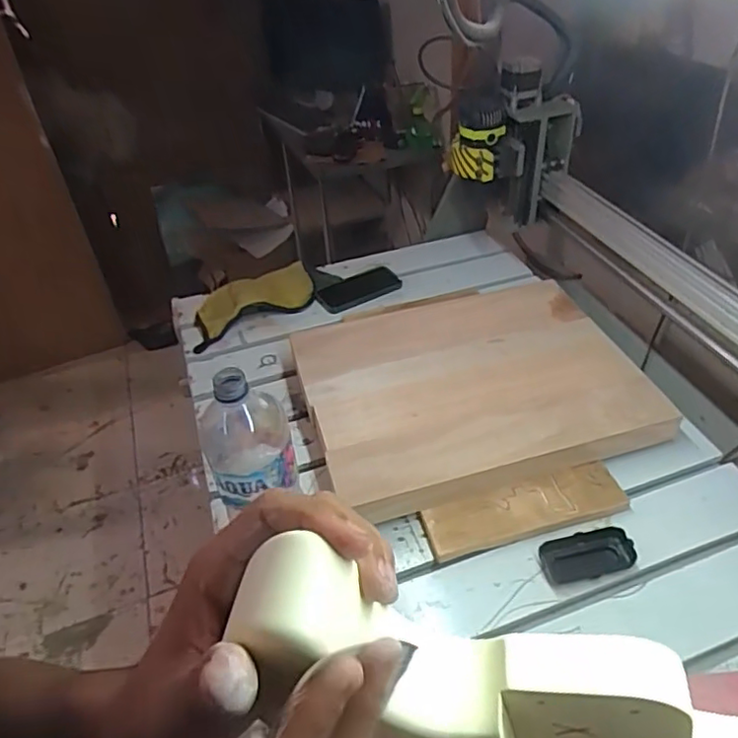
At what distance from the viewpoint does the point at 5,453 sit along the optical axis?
1976mm

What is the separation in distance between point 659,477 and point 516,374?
23.8cm

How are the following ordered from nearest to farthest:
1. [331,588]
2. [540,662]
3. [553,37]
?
1. [331,588]
2. [540,662]
3. [553,37]

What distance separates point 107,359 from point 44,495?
62.2cm

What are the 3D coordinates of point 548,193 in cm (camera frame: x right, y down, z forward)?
(32.3, -31.6, 106.4)

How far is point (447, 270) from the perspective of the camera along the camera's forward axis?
1.237 meters

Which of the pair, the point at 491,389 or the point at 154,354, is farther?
the point at 154,354

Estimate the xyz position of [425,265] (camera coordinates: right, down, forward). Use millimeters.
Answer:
(118, -214, 1239)

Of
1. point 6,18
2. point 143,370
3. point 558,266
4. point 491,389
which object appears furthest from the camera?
point 143,370

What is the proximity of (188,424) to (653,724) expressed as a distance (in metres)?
1.860

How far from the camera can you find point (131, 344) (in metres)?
2.389

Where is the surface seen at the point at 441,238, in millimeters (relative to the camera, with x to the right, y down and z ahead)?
(158, -284, 1291)

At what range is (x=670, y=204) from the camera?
1246 millimetres

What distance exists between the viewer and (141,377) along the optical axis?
2188mm

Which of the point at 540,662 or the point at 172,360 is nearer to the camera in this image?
the point at 540,662

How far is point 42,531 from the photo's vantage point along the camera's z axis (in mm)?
1771

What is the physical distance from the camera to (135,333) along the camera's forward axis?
7.844ft

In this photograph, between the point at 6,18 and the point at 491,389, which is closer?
the point at 491,389

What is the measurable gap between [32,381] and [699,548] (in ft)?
7.281

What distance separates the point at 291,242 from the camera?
2.094 meters

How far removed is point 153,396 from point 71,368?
408 millimetres

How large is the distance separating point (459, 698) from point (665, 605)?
1.791 feet

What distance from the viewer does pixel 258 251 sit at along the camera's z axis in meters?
2.096
